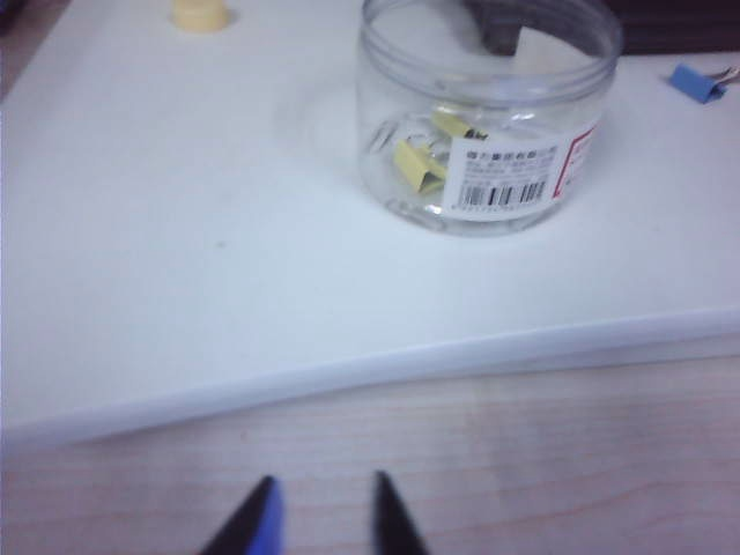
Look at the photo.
I want to know how far the spot at pixel (109, 411) is from the camera.
6.5 in
Distance of the spot at pixel (281, 273) from the lens?
8.0 in
Please report the distance between the lens and the spot at pixel (167, 185).
9.2 in
How far back from the lens is the spot at pixel (530, 110)?
7.0 in
How far apart are the spot at pixel (109, 411) and the spot at pixel (530, 110) in real space, point to point?
6.6 in
Which one is deeper in the image, the spot at pixel (597, 153) or the spot at pixel (311, 530)?
the spot at pixel (597, 153)
The spot at pixel (158, 133) is how far from the camera?
10.2 in
